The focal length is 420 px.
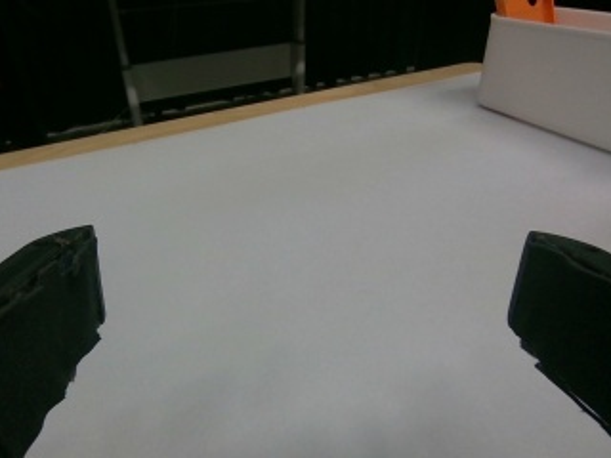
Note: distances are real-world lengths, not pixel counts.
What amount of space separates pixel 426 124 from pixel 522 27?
0.123 meters

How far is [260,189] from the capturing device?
336 mm

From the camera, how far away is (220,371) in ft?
0.644

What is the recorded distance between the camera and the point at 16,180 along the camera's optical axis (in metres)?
0.345

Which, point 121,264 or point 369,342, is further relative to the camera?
point 121,264

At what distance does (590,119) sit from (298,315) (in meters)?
0.345

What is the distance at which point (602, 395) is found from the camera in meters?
0.074

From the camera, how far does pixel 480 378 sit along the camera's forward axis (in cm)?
19.9

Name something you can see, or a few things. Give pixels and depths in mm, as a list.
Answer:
- tray [579, 94]: 398 mm

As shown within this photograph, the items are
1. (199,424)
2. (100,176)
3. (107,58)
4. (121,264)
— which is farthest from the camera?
(107,58)

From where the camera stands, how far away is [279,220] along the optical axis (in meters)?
0.301

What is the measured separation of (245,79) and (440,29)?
808mm

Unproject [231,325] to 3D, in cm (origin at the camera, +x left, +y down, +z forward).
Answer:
(4.0, 5.2, 22.0)

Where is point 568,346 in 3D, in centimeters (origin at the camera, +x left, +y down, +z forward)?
(-4.8, 2.1, 8.0)

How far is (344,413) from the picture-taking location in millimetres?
182

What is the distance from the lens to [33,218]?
0.296 m

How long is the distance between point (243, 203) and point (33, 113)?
1.542 m

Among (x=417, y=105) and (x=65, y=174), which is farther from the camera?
(x=417, y=105)
